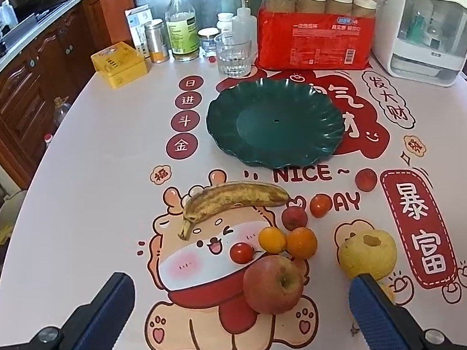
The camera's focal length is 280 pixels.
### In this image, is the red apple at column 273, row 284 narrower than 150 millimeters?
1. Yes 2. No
1

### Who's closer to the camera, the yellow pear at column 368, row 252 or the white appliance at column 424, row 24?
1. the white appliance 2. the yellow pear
2

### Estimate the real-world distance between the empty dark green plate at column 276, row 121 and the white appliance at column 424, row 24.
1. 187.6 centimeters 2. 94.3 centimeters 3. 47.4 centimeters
3

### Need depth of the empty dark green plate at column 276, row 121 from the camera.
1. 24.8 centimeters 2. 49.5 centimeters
2

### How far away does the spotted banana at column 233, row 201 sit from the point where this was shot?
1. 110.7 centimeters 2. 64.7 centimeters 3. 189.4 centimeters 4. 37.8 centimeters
4

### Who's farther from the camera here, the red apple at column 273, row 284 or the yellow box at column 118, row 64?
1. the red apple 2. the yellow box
2

